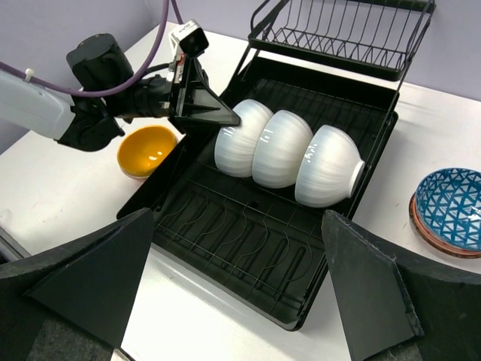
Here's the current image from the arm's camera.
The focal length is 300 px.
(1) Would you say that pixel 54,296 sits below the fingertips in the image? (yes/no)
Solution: Yes
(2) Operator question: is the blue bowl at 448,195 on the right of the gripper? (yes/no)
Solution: Yes
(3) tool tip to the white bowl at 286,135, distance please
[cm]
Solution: ~26.6 centimeters
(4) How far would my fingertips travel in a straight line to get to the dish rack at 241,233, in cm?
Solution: ~32.6 centimeters
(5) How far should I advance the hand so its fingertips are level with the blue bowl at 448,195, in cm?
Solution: ~17.8 centimeters
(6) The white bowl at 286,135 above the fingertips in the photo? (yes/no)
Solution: Yes
